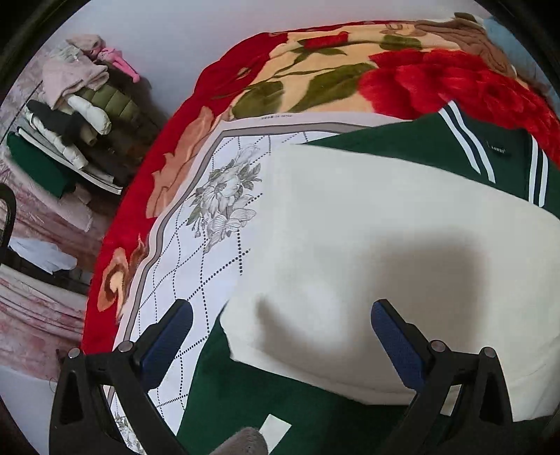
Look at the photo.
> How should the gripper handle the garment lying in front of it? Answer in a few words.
Pinch the fabric gently and lift slowly
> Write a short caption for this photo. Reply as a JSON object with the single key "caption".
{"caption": "A gripper reaches over a garment laid out on patterned bedding"}
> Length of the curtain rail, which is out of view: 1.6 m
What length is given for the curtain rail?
1.6 m
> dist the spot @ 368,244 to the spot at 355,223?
0.021 m
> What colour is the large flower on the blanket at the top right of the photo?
Red
